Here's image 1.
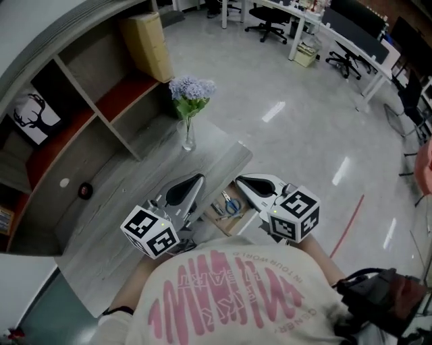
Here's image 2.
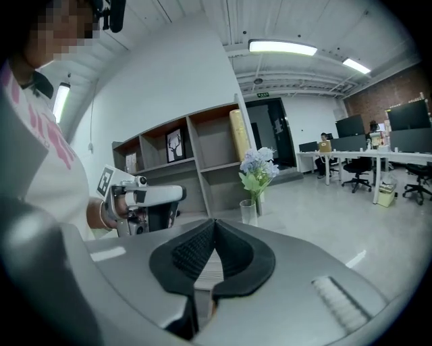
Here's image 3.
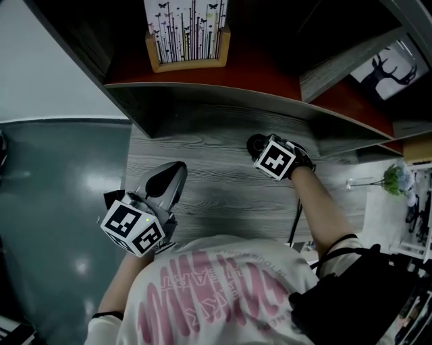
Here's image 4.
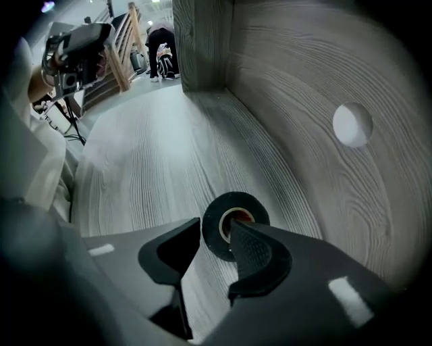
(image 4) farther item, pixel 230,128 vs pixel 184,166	pixel 230,128
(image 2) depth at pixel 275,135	311.3 cm
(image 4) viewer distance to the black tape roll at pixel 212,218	10.3 cm
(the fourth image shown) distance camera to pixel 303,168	13.3 cm
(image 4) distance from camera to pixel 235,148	15.7 cm
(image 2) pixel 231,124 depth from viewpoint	44.9 cm
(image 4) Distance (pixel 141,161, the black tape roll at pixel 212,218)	14.1 cm
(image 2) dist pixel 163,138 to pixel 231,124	45.4 cm
